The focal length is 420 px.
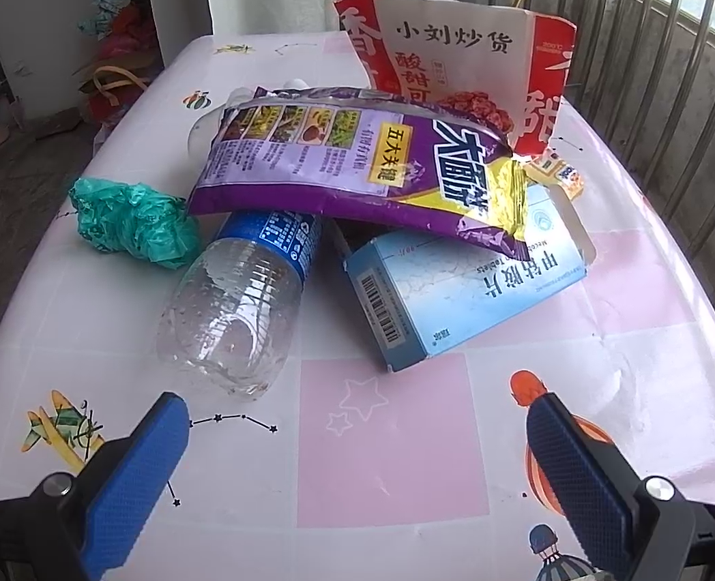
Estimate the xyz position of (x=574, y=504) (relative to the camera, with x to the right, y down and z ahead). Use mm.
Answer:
(50, 49, 78)

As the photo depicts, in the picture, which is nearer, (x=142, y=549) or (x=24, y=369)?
(x=142, y=549)

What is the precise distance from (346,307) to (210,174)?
0.12 metres

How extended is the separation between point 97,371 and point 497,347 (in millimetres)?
245

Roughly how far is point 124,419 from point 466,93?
1.094 ft

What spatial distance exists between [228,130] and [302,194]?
8.1 centimetres

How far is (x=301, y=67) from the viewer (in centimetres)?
50.3

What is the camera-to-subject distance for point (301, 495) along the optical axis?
0.19 meters

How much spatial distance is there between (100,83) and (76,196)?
109.1 cm

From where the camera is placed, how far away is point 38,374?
216 mm

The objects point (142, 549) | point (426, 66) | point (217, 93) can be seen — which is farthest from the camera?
point (217, 93)

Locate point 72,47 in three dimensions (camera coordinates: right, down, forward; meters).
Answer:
(-1.275, -1.086, 1.320)

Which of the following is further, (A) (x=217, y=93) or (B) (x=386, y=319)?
(A) (x=217, y=93)

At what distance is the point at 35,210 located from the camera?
3.569 feet

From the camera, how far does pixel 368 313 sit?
22.7 cm

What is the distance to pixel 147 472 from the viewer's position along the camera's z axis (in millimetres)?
83

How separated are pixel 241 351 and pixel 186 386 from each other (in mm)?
60

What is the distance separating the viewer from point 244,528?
174mm

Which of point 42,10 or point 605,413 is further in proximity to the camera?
point 42,10

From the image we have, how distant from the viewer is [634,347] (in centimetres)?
23.0

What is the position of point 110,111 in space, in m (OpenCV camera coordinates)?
(-0.794, -0.573, 1.089)

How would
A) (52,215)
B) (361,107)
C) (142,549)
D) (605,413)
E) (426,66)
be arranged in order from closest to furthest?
1. (142,549)
2. (605,413)
3. (361,107)
4. (426,66)
5. (52,215)

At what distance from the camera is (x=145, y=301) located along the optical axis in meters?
0.26
